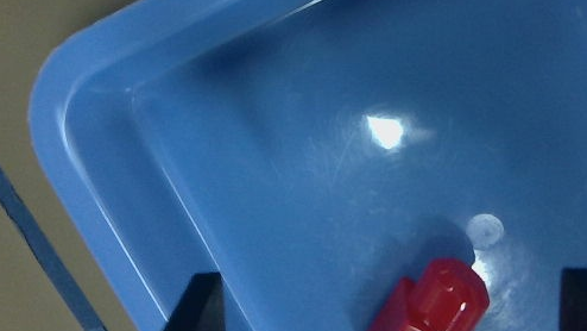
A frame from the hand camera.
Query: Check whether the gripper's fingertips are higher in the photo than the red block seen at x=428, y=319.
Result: yes
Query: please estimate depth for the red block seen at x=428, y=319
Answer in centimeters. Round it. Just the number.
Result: 20
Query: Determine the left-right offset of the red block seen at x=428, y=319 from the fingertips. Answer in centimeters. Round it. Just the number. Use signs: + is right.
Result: 2
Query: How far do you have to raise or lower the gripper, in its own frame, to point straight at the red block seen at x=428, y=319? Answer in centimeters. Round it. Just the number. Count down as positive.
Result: 3
